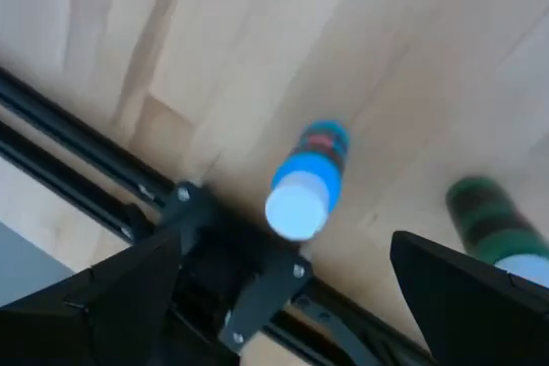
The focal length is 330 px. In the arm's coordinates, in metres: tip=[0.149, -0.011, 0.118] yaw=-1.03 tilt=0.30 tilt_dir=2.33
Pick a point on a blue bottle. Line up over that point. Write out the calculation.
Blue bottle: at (307, 182)
Going straight down, the gripper lands at: (303, 195)
Offset right in the image: about 0.000 m
Offset up in the image: about 0.004 m
Image right, in the arm's axes = (cos(yaw), sin(yaw)) = (cos(-1.03), sin(-1.03)) = (0.515, -0.857)
Image up, in the arm's axes = (-sin(yaw), cos(yaw)) = (0.857, 0.515)
Move = offset right * image right + offset up * image up = 0.000 * (0.515, -0.857) + 0.004 * (0.857, 0.515) = (0.003, 0.002) m
New position = tip + move = (0.149, -0.011) + (0.003, 0.002) = (0.152, -0.009) m
Length of the move = sqrt(0.003^2 + 0.002^2) = 0.004 m
Already lined up (within 0.02 m)? 0.004 < 0.02, so yes
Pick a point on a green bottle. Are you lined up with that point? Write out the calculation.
Green bottle: at (500, 226)
Going straight down, the gripper lands at: (303, 195)
Offset right in the image: about 0.092 m
Offset up in the image: about -0.021 m
Image right, in the arm's axes = (cos(yaw), sin(yaw)) = (cos(-1.03), sin(-1.03)) = (0.515, -0.857)
Image up, in the arm's axes = (-sin(yaw), cos(yaw)) = (0.857, 0.515)
Move = offset right * image right + offset up * image up = 0.092 * (0.515, -0.857) + (-0.021) * (0.857, 0.515) = (0.029, -0.090) m
New position = tip + move = (0.149, -0.011) + (0.029, -0.090) = (0.178, -0.101) m
Length of the move = sqrt(0.029^2 + (-0.090)^2) = 0.095 m
Lined up (within 0.02 m)? 0.095 >= 0.02, so no
